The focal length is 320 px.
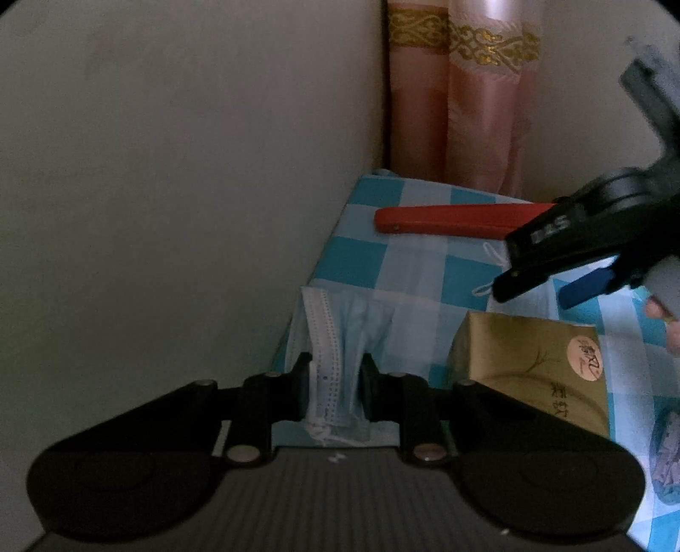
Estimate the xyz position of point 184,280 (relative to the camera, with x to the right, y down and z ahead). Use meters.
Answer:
(-0.061, -0.002, 0.117)

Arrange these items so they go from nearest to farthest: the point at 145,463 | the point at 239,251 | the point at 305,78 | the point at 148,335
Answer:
the point at 145,463
the point at 148,335
the point at 239,251
the point at 305,78

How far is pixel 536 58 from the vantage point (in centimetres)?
30.7

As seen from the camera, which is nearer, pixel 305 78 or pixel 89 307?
pixel 89 307

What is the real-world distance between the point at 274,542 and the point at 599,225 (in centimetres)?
15.4

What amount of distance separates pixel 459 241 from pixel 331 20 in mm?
224

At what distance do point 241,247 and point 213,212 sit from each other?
31 mm

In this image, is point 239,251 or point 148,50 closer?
point 148,50

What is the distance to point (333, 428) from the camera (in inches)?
5.19

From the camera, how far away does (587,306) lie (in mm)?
218

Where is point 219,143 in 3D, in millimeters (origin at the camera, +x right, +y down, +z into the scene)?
(-50, -59, 117)

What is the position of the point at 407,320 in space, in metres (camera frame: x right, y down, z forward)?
(0.050, 0.026, 0.224)

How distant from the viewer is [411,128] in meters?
0.430

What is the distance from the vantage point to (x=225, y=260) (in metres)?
0.143

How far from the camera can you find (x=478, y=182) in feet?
1.283

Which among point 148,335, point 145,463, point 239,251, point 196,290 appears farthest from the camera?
point 239,251

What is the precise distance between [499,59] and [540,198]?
825mm

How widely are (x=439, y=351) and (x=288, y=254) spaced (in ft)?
0.402

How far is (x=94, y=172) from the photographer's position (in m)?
0.065

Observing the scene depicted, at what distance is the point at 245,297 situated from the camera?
0.552ft

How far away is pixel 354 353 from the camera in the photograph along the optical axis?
13.8 centimetres

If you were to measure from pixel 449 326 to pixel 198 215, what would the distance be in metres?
0.179

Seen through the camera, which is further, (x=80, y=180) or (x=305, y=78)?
(x=305, y=78)
